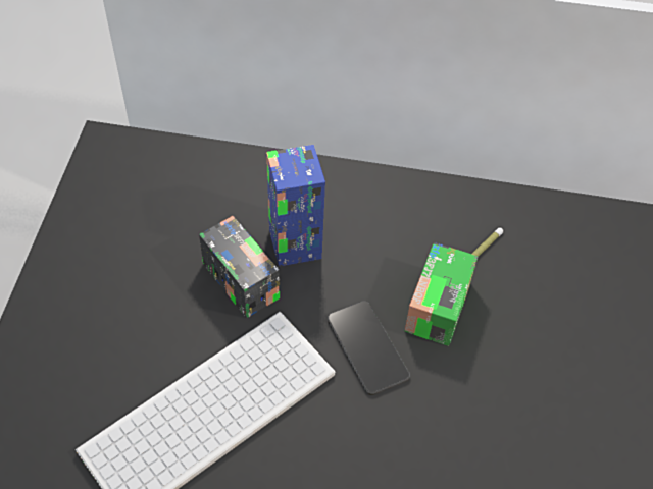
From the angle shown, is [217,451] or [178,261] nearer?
[217,451]

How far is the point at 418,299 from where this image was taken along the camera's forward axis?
136.1 centimetres

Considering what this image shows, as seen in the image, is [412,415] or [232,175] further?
[232,175]

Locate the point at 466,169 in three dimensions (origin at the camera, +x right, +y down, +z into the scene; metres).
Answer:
(0.278, -0.149, 1.866)

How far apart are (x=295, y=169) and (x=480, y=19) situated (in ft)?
1.492

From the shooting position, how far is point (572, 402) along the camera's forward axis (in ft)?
4.450

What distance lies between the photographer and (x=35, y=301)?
4.677ft

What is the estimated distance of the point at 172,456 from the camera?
1270mm

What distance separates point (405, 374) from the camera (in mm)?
1365

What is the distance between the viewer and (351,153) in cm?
188.4

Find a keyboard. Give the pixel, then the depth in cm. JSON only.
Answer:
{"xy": [207, 411], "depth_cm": 131.1}

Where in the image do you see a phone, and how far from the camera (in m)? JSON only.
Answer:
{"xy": [368, 347], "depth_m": 1.388}

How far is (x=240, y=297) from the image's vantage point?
1392 mm

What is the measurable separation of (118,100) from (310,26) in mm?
1027

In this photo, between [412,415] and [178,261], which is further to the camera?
[178,261]

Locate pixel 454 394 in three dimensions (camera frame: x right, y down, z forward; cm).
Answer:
(18.4, 21.7, 135.8)

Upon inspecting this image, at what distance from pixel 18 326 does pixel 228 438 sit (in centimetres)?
37.7

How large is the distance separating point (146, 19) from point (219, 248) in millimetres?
530

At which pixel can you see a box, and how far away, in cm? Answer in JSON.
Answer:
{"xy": [296, 204], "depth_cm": 135.4}

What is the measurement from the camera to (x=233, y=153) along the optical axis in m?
1.609
